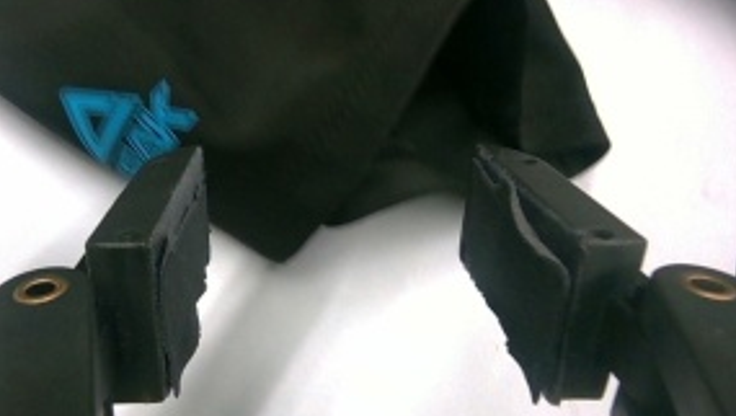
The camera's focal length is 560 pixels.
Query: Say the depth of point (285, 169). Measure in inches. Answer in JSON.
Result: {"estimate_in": 5.5}
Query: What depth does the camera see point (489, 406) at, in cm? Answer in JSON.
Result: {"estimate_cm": 15.7}
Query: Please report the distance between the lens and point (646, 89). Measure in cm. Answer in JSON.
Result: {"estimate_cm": 26.5}
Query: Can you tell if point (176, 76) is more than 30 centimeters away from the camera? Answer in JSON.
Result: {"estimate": false}
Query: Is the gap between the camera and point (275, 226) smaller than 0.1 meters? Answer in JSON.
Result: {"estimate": false}
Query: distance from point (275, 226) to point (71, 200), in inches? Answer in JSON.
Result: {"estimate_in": 2.0}
